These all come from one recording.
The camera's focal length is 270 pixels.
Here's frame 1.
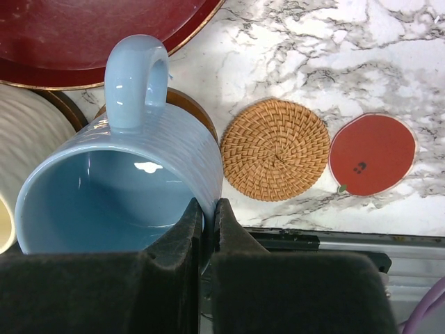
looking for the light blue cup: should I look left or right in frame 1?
left
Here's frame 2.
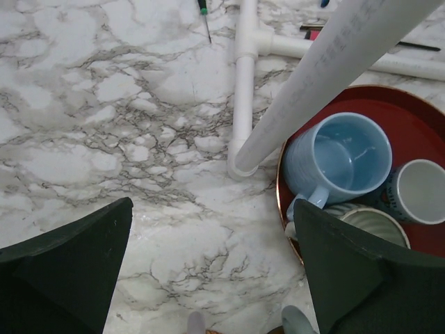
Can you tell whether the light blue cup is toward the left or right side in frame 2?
right
